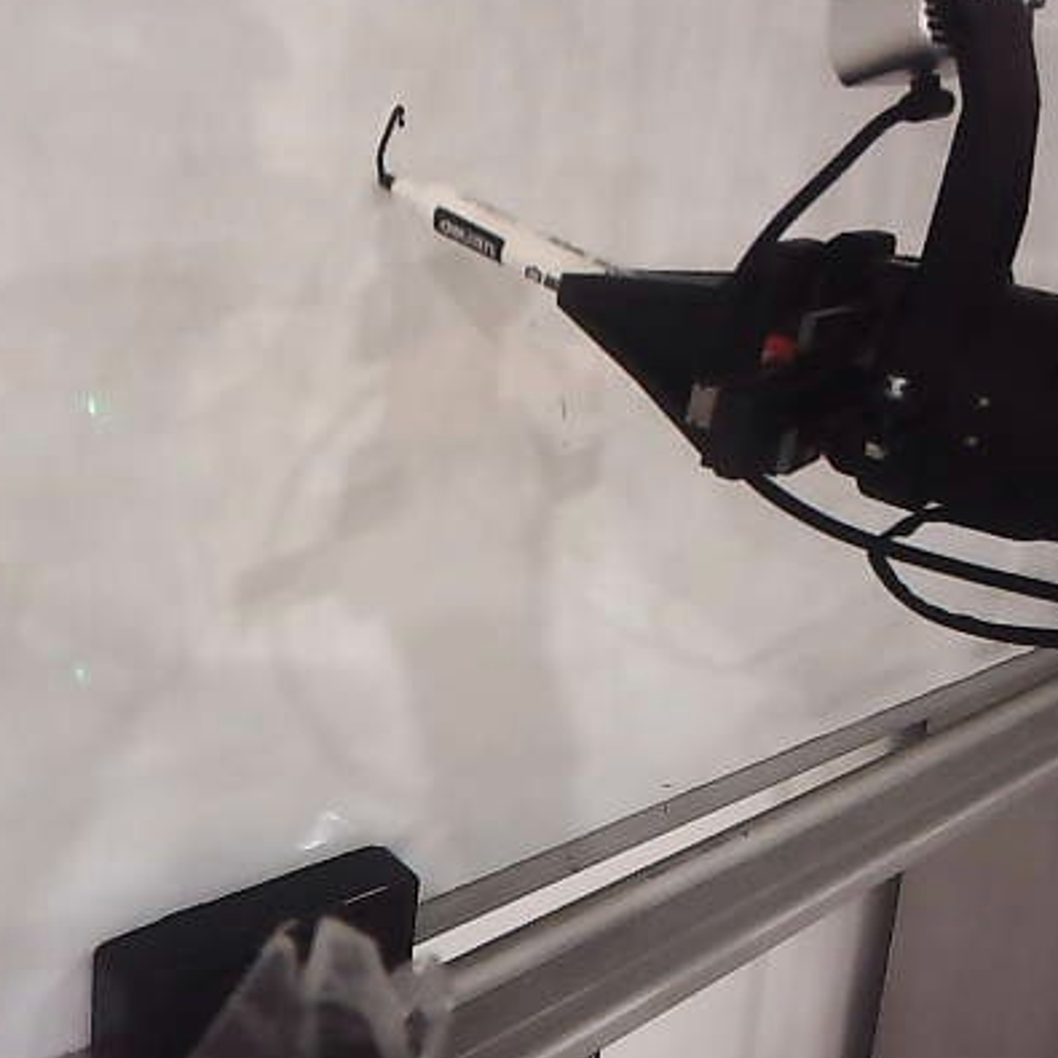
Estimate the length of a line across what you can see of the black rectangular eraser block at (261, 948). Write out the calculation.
Real span ≈ 12.8 cm
Edges: (92, 1038), (410, 870)
Span in the image = √((410 - 92)² + (1038 - 870)²) = 360 px
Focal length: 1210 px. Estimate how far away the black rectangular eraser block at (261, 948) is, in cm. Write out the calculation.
Distance from the camera = focal length × real span / span in the image = 1210 × 12.8 / 360 = 43.0 cm
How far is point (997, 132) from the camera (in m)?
0.280
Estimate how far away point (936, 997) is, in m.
1.381
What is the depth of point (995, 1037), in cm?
132.7
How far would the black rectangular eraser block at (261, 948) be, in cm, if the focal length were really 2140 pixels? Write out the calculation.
Distance from the camera = focal length × real span / span in the image = 2140 × 12.8 / 360 = 76.1 cm
